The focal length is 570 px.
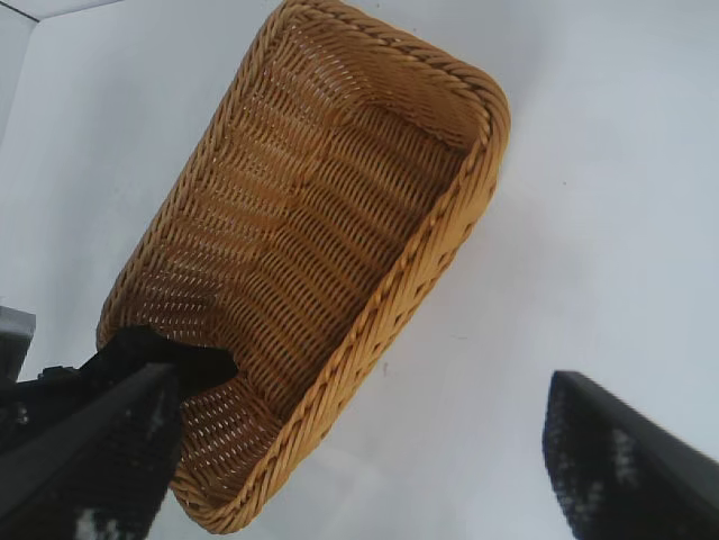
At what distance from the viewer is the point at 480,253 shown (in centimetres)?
34.7

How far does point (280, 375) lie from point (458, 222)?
17.8 centimetres

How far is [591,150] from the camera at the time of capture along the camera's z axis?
0.327 m

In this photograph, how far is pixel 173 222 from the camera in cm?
37.8

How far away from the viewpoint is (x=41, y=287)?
0.573 m

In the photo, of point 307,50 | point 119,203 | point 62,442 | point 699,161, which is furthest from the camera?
point 119,203

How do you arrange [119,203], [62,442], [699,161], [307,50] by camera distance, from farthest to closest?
[119,203]
[307,50]
[699,161]
[62,442]

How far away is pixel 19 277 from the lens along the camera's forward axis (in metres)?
0.596

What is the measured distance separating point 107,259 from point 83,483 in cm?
48.9

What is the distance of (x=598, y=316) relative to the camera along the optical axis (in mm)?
306

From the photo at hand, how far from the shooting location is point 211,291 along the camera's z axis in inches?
16.93

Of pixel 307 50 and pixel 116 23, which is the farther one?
pixel 116 23

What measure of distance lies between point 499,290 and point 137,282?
235mm

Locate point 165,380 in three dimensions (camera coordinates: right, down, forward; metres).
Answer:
(-0.038, 0.024, 0.111)

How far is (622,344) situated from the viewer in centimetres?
29.7

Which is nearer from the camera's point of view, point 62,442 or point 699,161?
point 62,442

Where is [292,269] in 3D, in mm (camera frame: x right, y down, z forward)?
(-50, 9, 412)

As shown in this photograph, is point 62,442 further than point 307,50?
No

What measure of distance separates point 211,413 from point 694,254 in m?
0.301

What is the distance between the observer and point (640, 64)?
0.322 m

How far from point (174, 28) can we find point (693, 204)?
47.0 cm

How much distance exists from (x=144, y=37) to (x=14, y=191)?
229mm

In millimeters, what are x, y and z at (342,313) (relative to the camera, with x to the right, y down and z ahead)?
(-14, 37, 383)
